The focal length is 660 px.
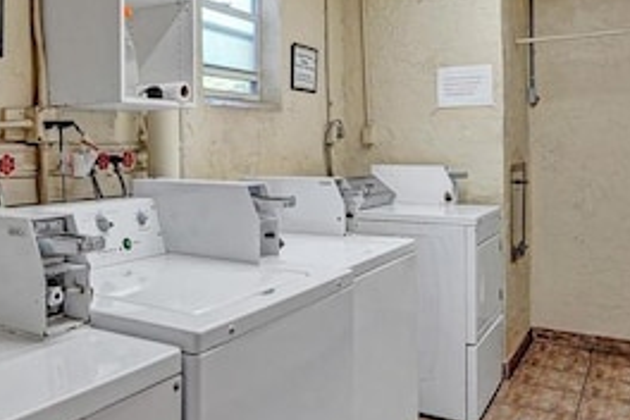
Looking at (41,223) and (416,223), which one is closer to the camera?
(41,223)

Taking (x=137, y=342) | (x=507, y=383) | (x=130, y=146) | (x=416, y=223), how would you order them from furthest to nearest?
(x=507, y=383)
(x=416, y=223)
(x=130, y=146)
(x=137, y=342)

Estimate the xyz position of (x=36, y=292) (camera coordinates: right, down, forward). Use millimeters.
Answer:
(-502, 149, 1136)

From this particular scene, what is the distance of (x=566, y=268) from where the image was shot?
4636 mm

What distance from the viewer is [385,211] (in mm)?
3404

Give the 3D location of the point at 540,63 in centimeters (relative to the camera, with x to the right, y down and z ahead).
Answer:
(141, -97, 458)

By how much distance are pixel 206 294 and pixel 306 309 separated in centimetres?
24

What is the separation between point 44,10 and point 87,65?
25 centimetres

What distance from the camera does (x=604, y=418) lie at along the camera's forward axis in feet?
11.3

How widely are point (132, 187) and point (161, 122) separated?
276 mm

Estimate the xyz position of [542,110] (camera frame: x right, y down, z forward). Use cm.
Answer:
(142, -66, 461)

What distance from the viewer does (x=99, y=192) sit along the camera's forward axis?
212 cm

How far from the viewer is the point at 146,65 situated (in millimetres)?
2221

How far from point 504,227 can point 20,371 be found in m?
3.21

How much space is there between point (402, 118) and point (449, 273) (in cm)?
119

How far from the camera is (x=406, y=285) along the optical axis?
2.35m

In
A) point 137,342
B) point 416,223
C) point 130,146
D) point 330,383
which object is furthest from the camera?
point 416,223

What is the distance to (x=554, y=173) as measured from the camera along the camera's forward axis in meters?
4.62

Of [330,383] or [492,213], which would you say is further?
[492,213]

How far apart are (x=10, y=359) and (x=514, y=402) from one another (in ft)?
9.90

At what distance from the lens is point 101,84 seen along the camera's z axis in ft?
5.99

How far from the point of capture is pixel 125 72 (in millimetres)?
1852
